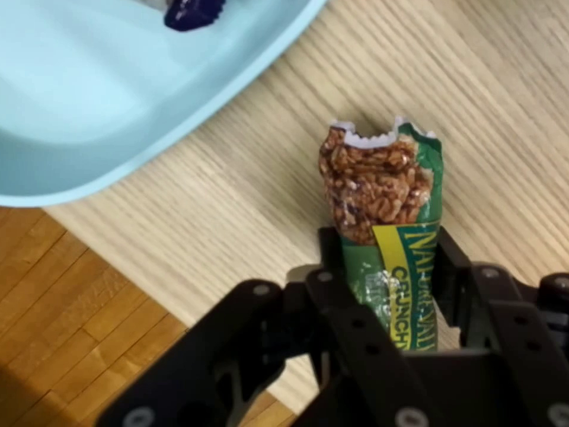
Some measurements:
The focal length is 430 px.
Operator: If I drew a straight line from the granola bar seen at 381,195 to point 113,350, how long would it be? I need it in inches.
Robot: 47.4
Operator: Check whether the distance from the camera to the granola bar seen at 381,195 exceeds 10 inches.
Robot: no
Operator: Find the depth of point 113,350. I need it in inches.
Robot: 46.4
